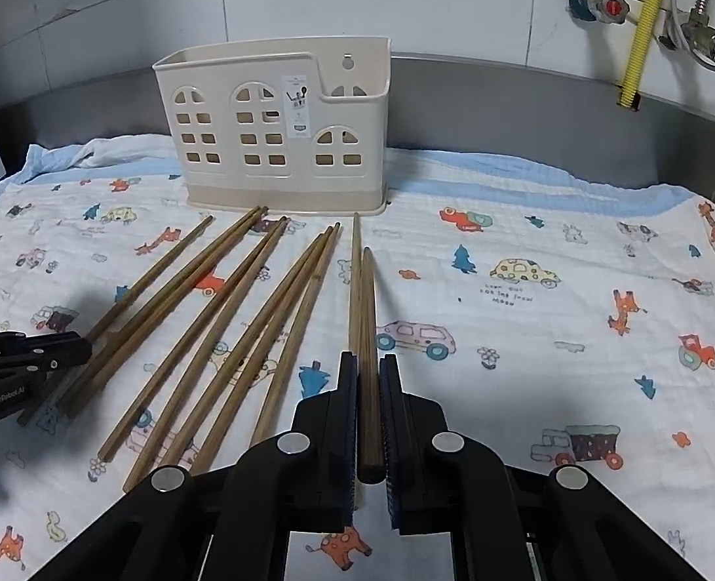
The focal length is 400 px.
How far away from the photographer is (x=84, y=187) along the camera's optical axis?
41.1 cm

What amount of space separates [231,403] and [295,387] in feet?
0.124

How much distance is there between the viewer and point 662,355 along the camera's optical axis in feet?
0.736

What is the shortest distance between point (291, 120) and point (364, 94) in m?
0.076

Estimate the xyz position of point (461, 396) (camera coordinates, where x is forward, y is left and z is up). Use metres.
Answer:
(0.219, -0.059, -0.061)

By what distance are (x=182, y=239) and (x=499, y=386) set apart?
275mm

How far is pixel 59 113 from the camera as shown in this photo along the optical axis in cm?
43.1

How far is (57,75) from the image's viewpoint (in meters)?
0.413

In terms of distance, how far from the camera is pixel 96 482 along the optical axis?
17.4 centimetres

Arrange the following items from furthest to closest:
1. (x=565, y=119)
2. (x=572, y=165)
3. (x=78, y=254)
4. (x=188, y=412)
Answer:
(x=572, y=165)
(x=565, y=119)
(x=78, y=254)
(x=188, y=412)

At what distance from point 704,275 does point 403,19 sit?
394mm

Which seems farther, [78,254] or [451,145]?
[451,145]

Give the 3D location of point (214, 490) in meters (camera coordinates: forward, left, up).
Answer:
(0.067, 0.027, -0.039)

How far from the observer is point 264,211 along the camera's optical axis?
34.8 cm

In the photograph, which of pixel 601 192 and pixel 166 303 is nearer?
pixel 166 303

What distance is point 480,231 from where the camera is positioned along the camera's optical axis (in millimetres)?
327

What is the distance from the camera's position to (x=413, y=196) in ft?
1.208

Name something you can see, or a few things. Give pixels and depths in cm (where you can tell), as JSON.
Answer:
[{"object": "chopstick", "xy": [364, 317]}, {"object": "cream house-shaped utensil holder", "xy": [272, 134], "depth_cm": 29.6}, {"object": "patterned cloth", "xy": [561, 343], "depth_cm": 24.0}]
